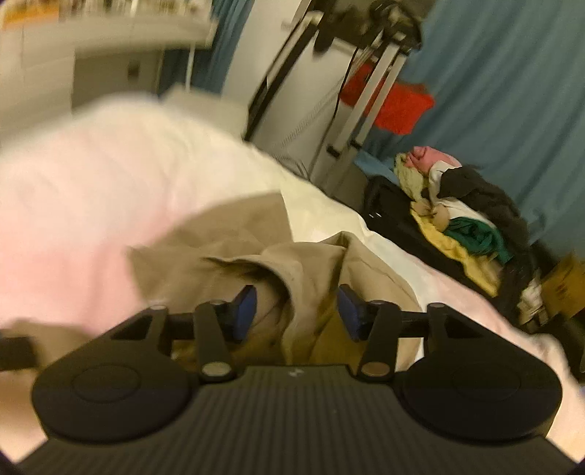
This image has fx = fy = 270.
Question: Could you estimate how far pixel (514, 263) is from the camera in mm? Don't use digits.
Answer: Seven hundred eighty-five millimetres

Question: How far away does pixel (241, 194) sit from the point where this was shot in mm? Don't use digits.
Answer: Three hundred forty-one millimetres

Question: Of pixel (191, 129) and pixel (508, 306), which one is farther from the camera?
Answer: Pixel (508, 306)

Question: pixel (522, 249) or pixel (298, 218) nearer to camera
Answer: Pixel (298, 218)

